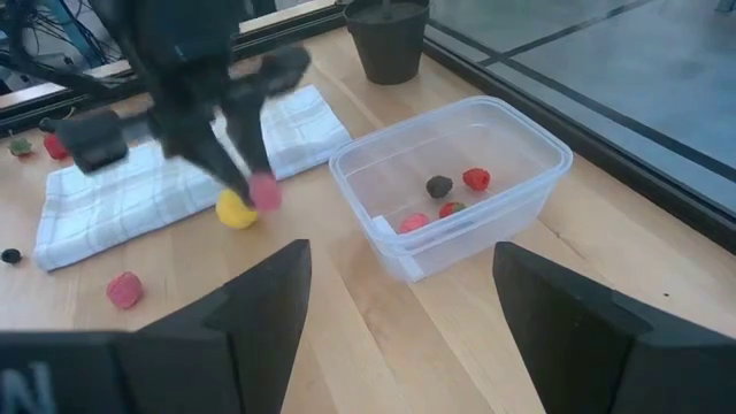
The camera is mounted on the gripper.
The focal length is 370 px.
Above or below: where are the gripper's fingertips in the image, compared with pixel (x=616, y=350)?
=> In the image, the gripper's fingertips are above pixel (x=616, y=350).
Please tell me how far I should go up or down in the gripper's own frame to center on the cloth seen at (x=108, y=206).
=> The gripper's vertical error to the cloth seen at (x=108, y=206), expressed in its own frame, is 9.1 centimeters down.
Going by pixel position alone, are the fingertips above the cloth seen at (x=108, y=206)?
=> No.
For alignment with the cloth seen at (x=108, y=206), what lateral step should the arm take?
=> Best guess: 30.8 centimeters left.
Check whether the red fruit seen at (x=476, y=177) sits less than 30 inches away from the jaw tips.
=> yes
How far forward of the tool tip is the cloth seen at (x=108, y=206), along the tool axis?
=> 29.6 centimeters from the fingertips.
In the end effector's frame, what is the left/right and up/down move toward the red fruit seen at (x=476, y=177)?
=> The gripper should go 10.0 centimeters right and 5.0 centimeters down.
